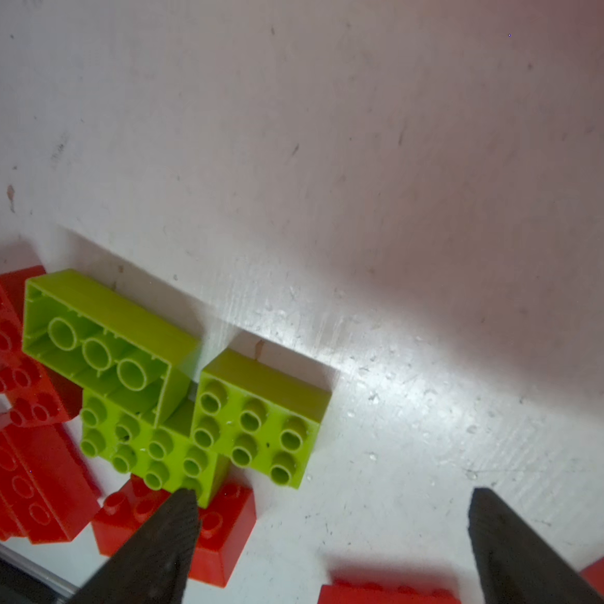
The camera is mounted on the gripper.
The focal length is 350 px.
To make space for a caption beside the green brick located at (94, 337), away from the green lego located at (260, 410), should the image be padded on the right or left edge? Left
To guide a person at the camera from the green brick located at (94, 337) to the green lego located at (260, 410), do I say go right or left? Right
